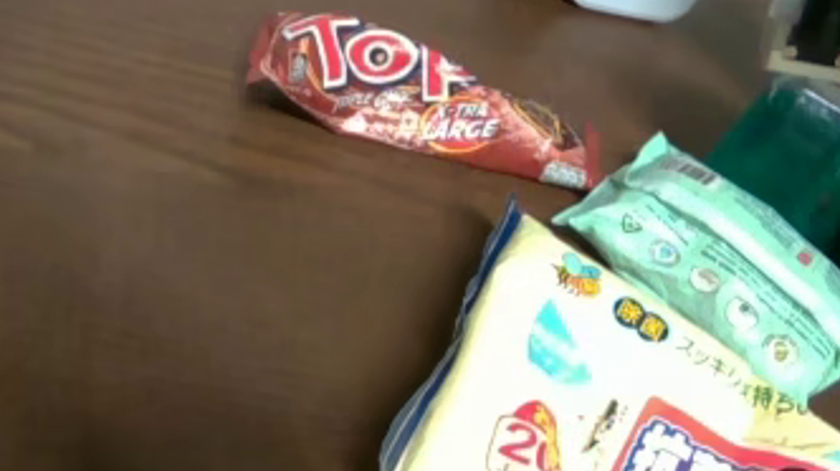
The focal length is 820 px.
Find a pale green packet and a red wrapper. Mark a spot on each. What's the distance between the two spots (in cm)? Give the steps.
Pale green packet: at (679, 226), depth ≈ 32.6 cm
Red wrapper: at (380, 87), depth ≈ 33.3 cm
Offset across the image ≈ 13.1 cm
Depth offset = 33.3 − 32.6 = 0.7 cm
Total distance = √(offset across the image² + depth offset²) = √(13.1² + 0.7²) = 13.1 cm
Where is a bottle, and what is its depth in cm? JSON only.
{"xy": [800, 148], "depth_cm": 33.5}
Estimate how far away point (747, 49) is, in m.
0.52
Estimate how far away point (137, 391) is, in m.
0.24
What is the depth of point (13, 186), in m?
0.28
